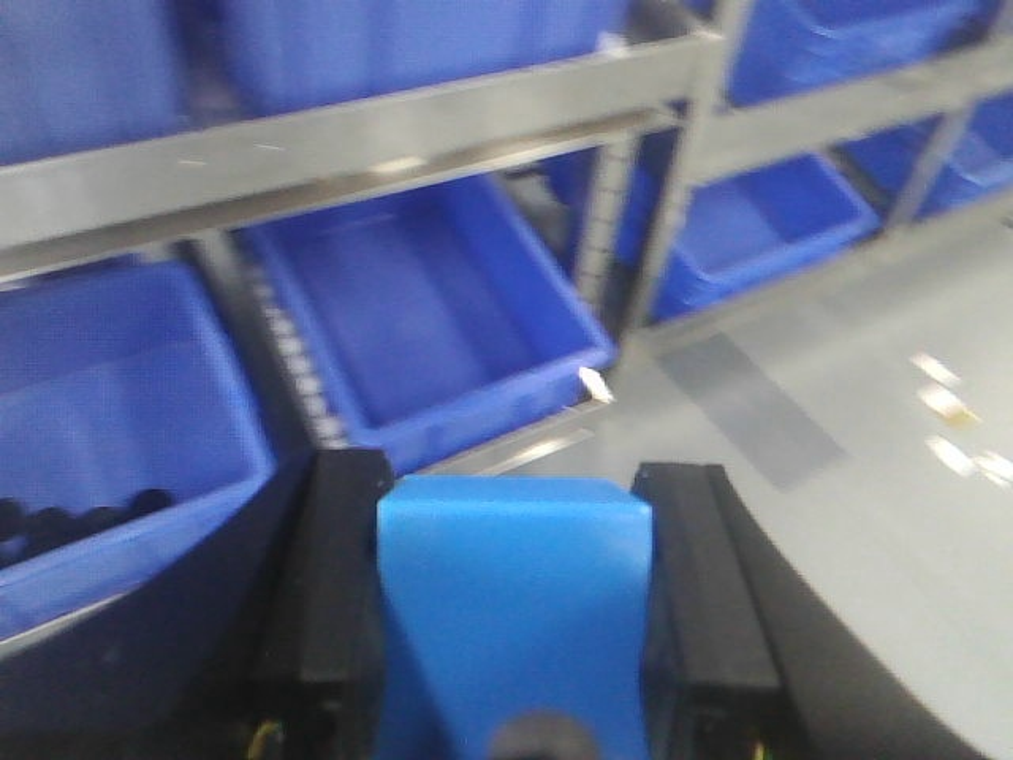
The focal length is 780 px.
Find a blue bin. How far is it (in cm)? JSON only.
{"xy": [448, 333], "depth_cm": 105.1}
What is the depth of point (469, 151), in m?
0.694
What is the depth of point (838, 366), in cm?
156.8
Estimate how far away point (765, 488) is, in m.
1.473
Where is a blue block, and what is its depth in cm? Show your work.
Position in the image: (515, 578)
Opposite edges: (512, 718), (515, 479)
Size in pixels = √((515 - 512)² + (718 - 479)²) = 239 px
Actual size ≈ 3.1 cm
Distance = focal length × actual size / size in pixels = 780 × 3.1 / 239 = 10.1 cm
